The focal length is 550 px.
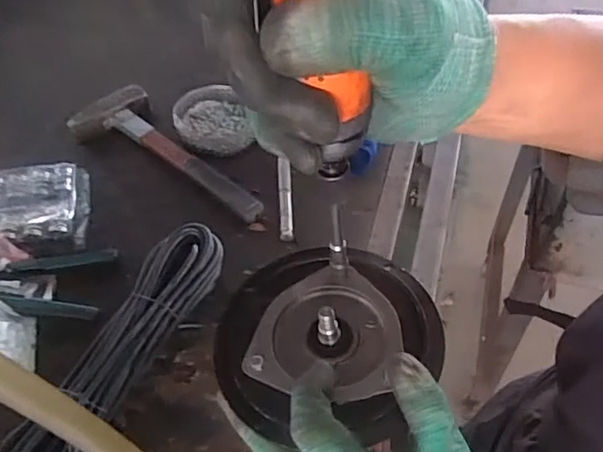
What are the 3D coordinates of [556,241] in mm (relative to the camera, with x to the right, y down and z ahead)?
(431, 26, 884)

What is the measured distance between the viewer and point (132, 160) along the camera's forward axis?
88.7 cm

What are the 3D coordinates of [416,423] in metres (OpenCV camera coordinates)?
(0.065, 0.111, 0.290)

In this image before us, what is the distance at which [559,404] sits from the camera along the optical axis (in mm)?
328

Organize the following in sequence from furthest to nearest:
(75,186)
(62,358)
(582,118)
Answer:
(75,186), (62,358), (582,118)

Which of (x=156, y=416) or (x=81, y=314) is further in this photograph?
(x=81, y=314)

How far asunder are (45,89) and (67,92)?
35mm

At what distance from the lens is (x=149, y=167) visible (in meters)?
0.872

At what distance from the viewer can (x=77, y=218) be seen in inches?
31.32

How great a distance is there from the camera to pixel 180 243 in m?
0.705

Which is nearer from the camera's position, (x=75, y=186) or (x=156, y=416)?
(x=156, y=416)

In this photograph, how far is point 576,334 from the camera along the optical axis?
0.337 m

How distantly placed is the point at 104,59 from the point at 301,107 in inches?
41.44

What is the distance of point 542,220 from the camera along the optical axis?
936 millimetres

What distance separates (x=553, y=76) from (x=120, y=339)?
511 millimetres

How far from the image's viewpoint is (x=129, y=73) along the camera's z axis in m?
1.182

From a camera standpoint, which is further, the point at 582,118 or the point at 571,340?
the point at 571,340

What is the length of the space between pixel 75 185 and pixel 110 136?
0.118 m

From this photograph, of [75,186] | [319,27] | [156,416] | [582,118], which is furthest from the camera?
[75,186]

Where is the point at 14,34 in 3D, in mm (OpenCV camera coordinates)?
(-511, -334, 1182)

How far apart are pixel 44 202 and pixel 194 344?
0.309 meters

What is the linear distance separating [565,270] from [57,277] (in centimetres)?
78.3

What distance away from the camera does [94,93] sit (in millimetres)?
1110
